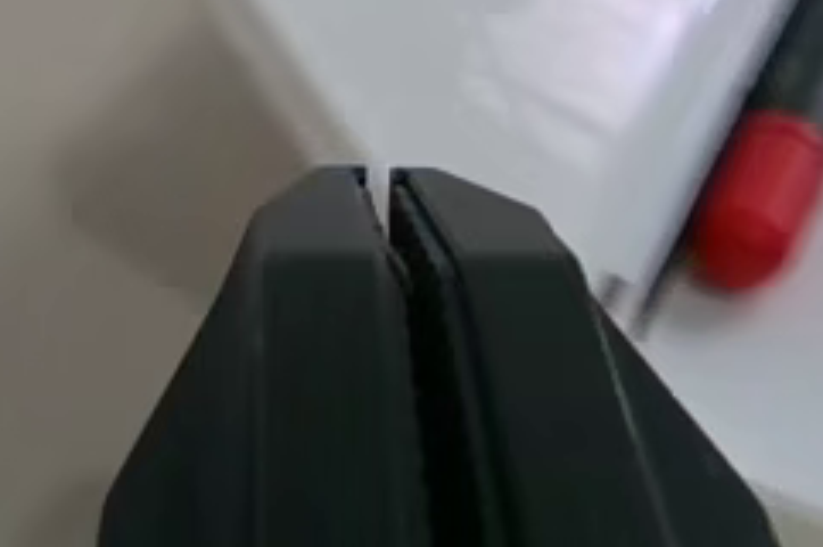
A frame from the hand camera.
(1) narrower than 0.03 metres, the red cap at (773,172)?
Solution: yes
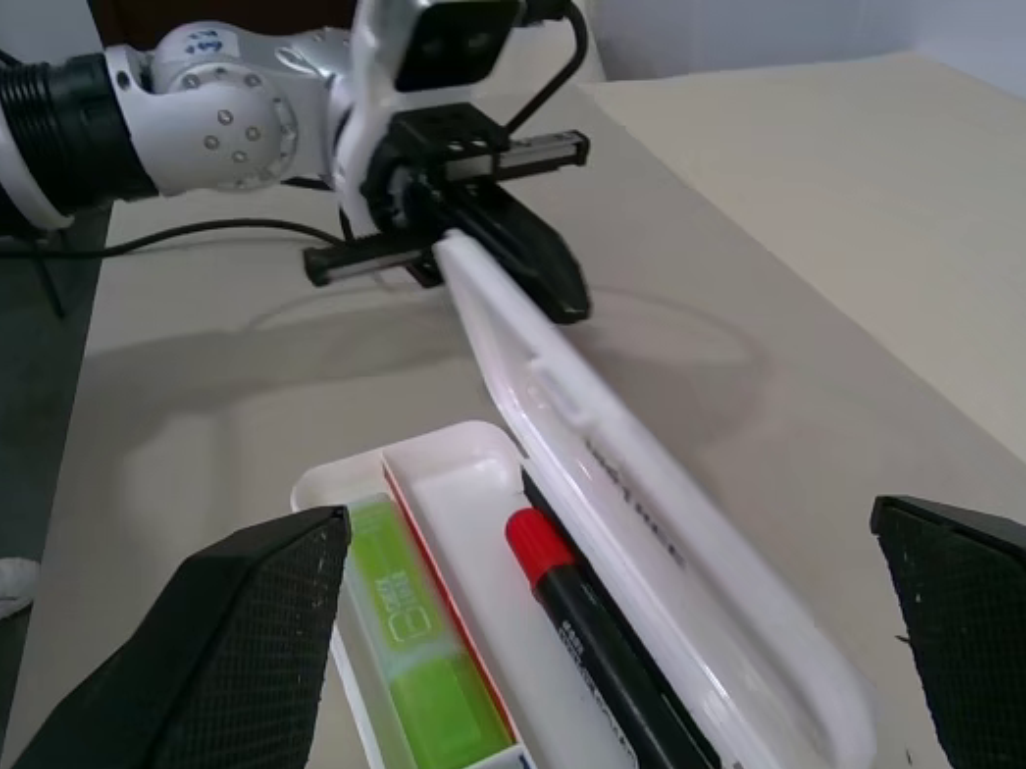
(2) narrower than 0.01 metres, the green highlighter at (438,691)?
Solution: no
